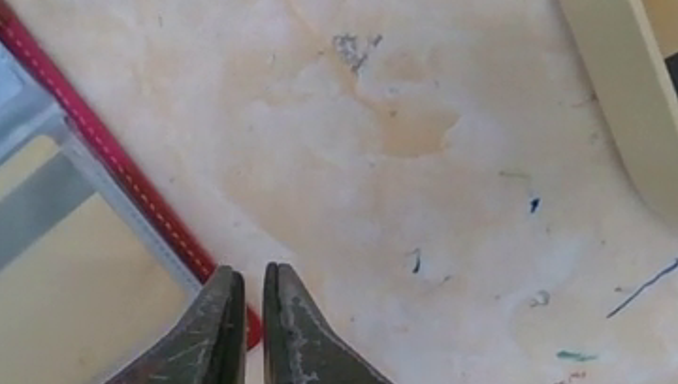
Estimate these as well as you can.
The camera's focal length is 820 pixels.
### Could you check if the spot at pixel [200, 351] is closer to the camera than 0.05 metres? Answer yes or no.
no

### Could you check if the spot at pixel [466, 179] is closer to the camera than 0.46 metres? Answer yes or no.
yes

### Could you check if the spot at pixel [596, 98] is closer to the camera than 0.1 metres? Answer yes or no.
no

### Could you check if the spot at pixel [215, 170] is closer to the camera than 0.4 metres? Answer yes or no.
yes

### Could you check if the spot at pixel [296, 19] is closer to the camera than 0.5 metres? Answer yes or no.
yes

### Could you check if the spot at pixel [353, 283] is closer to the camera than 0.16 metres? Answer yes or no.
no

